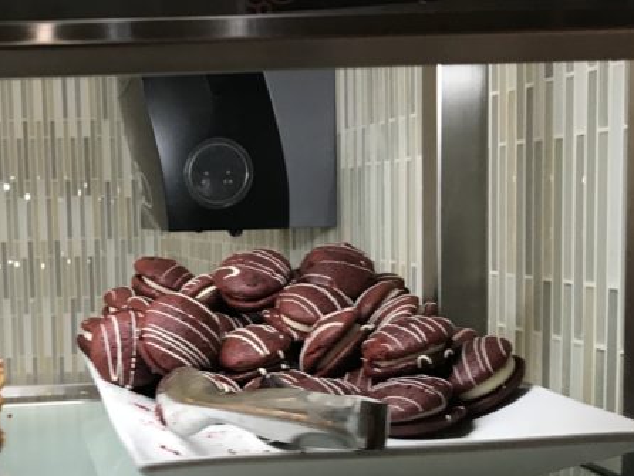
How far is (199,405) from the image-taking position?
740mm

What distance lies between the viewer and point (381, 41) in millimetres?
556

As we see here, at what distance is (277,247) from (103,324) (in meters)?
1.01

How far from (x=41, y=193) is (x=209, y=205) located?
2.20ft

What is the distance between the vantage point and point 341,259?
1046mm

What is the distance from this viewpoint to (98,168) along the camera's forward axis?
7.52 ft

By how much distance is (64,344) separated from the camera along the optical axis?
2.29 m

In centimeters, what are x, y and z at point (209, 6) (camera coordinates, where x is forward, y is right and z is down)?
(69, -7, -14)

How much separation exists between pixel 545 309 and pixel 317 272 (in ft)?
0.82

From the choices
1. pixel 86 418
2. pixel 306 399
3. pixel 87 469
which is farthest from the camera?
pixel 86 418

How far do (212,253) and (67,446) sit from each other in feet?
4.53

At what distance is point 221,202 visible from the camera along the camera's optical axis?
5.65ft

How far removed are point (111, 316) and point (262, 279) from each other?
142mm

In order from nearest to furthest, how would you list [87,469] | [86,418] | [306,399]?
[306,399]
[87,469]
[86,418]

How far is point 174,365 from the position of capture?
2.85ft

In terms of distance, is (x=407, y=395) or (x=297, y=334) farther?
(x=297, y=334)

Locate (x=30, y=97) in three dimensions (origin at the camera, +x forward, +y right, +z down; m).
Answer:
(2.25, -0.58, -0.29)

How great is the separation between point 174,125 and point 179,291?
2.39 feet

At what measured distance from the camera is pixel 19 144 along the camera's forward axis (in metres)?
2.25

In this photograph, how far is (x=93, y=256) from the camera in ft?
7.53

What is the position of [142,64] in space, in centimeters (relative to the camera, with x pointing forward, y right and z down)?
(53, -8, -8)

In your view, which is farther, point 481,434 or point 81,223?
point 81,223
